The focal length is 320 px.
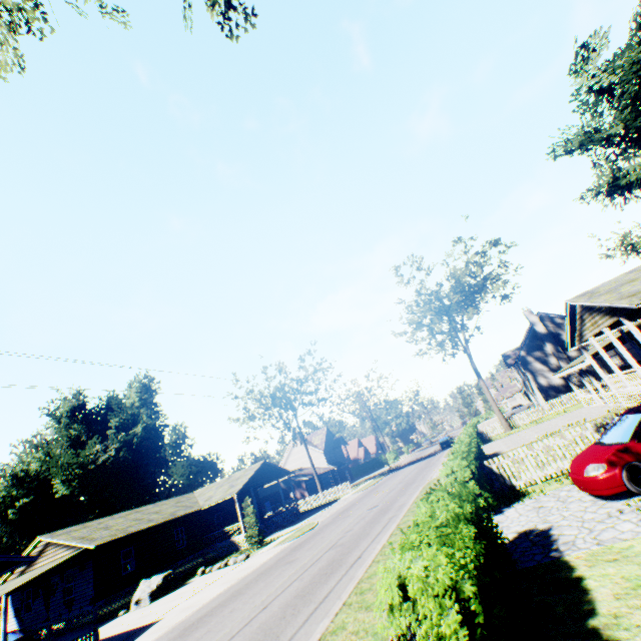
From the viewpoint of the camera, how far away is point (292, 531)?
84.3 feet

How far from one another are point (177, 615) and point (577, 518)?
1649 centimetres

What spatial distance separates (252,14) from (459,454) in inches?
692

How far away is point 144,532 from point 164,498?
6204 centimetres

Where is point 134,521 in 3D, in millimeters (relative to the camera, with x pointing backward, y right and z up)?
(-27375, -15869, -17152)

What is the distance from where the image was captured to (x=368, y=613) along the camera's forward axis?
7.22 m

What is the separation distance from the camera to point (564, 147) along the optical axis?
46.7 metres

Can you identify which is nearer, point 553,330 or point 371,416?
point 553,330

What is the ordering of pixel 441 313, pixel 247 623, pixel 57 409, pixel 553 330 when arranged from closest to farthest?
pixel 247 623 < pixel 441 313 < pixel 553 330 < pixel 57 409

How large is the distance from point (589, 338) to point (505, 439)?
44.4 feet

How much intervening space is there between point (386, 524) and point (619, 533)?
1105 centimetres

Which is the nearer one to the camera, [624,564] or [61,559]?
[624,564]

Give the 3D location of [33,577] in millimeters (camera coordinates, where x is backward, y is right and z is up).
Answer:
(-19781, -17710, -15856)

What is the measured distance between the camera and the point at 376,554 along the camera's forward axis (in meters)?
11.2

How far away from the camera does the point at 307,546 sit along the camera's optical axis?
1784cm

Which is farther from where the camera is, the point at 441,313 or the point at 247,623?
the point at 441,313

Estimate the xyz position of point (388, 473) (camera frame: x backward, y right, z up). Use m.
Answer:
(-44.62, 9.41, -21.27)

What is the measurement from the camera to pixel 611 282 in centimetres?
1761

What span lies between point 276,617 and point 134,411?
48279mm

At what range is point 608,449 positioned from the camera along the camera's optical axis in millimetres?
8305

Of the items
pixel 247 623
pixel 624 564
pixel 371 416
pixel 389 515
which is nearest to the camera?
pixel 624 564

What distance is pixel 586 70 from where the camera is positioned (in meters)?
39.2

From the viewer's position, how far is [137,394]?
48.6 m
